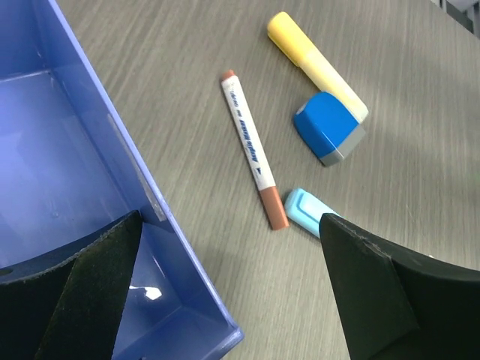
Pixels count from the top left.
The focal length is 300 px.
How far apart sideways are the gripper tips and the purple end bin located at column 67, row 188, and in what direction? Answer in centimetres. 9.0 to the left
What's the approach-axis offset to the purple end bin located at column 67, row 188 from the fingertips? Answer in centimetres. 1.7
